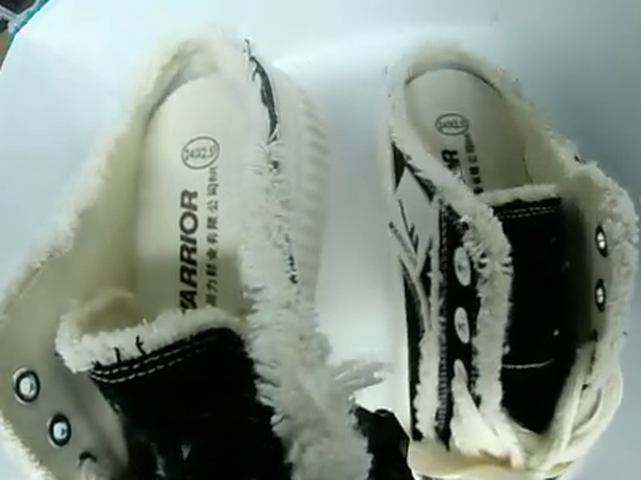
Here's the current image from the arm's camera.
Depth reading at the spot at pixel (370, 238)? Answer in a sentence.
The camera is 0.185 m from the spot at pixel (370, 238).
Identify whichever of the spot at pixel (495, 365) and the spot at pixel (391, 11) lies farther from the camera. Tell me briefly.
the spot at pixel (391, 11)
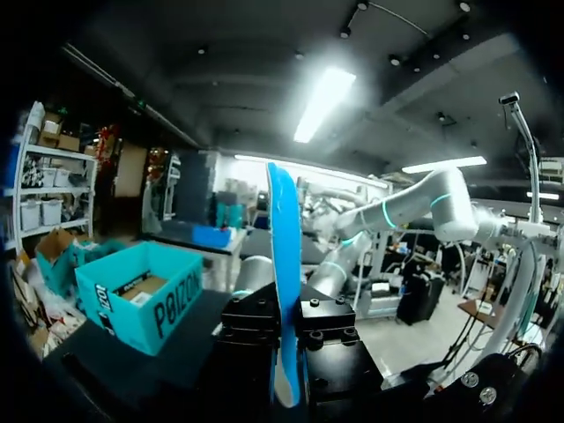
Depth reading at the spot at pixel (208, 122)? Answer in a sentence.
The camera is 4.074 m from the spot at pixel (208, 122).
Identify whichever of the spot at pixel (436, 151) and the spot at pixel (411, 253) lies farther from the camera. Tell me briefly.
the spot at pixel (436, 151)
